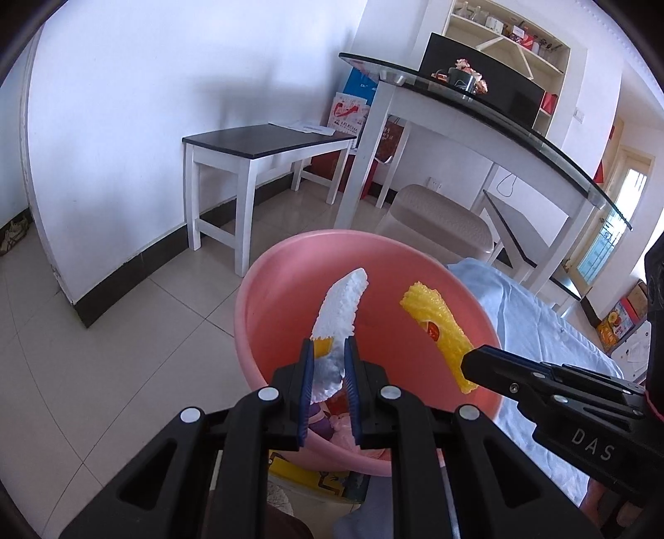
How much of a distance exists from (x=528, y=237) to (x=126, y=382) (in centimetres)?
147.9

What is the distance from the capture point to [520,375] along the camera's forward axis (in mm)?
89

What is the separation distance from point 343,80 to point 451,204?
4.628ft

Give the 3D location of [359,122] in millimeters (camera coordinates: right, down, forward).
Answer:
(187, -1025, 1412)

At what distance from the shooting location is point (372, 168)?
1576 mm

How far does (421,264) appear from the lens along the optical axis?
0.861 feet

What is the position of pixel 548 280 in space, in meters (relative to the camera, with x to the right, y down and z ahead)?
(0.692, -0.001, 0.594)

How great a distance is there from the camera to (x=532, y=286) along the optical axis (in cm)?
57.8

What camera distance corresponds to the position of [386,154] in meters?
1.46

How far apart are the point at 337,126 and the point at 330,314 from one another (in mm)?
1670

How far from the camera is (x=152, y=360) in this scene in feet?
1.87

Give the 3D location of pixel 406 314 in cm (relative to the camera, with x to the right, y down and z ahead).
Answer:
(9.0, 3.9, 29.5)

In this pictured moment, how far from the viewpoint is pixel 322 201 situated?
1.56 meters

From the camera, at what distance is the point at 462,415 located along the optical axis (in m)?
0.06

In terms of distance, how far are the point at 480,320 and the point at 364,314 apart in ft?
0.48

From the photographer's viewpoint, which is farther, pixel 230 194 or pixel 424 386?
pixel 230 194

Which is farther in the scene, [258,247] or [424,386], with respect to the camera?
[258,247]

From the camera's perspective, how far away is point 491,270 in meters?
0.33

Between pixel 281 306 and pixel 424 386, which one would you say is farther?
pixel 424 386

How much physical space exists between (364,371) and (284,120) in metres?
1.37

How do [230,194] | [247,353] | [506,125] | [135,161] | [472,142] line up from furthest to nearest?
[230,194] > [135,161] > [472,142] > [506,125] > [247,353]

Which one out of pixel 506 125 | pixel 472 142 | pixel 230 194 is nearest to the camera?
pixel 506 125

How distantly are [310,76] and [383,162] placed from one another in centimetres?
72.1
